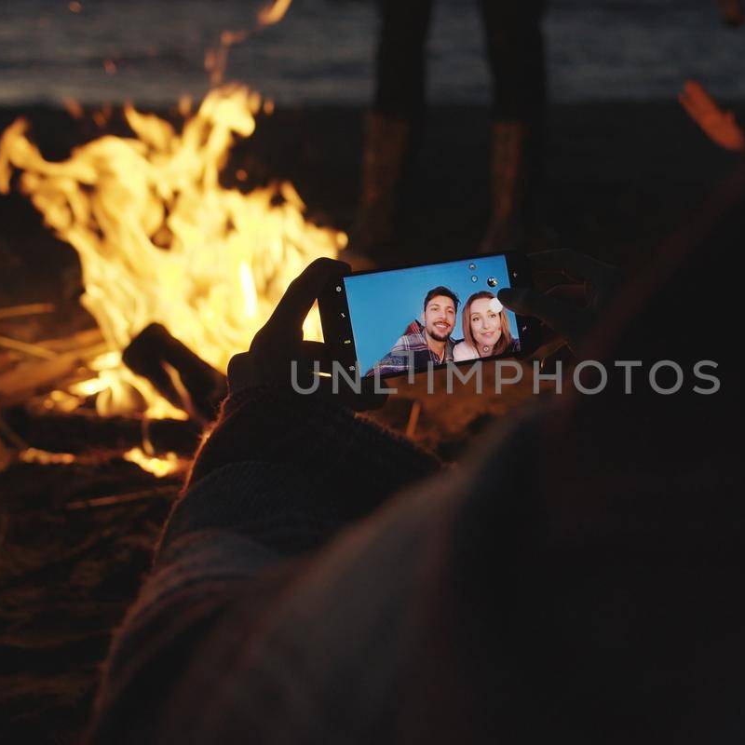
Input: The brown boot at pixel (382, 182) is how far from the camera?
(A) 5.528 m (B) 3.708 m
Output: B
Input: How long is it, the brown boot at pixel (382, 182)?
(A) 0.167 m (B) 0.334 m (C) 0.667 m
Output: B
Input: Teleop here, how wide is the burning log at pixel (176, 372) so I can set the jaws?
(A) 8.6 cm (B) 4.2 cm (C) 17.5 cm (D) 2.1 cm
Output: A
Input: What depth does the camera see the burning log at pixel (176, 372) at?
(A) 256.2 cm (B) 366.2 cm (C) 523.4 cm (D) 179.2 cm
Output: A
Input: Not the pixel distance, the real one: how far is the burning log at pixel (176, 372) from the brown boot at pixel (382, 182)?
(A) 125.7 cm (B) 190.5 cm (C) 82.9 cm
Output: A
